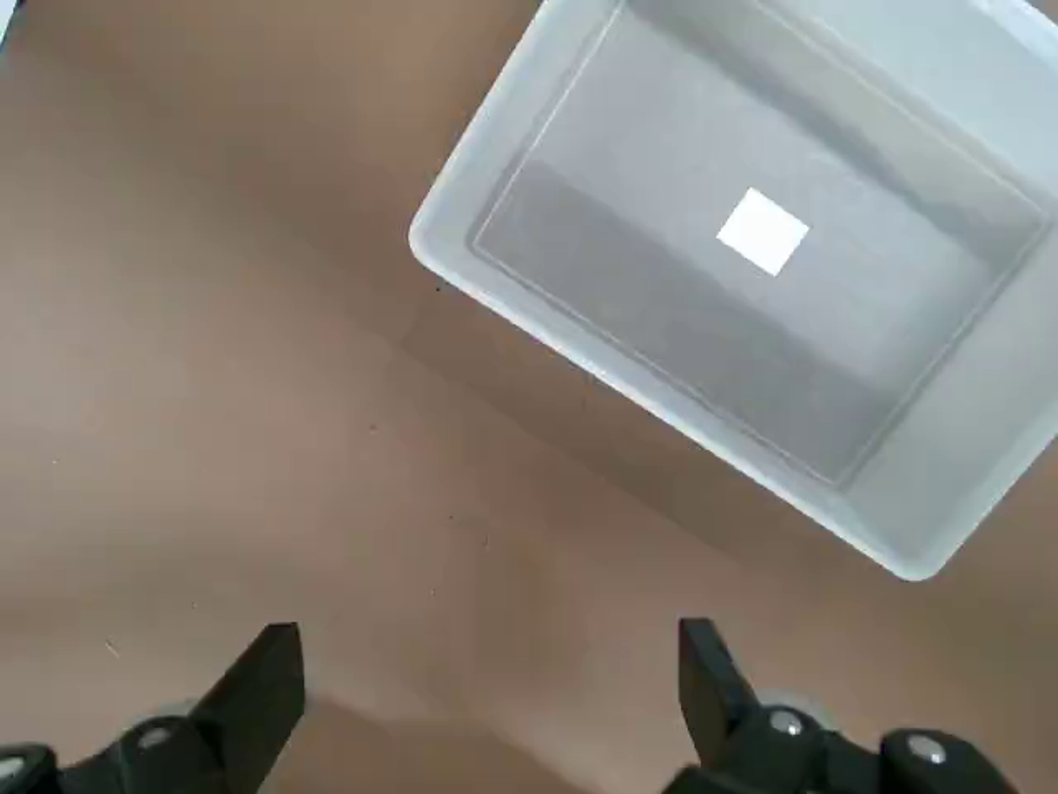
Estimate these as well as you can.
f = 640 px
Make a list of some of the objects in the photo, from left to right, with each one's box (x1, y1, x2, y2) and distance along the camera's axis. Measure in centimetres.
translucent plastic bin: [412, 0, 1058, 579], 39.1 cm
white square paper: [717, 189, 810, 276], 39.1 cm

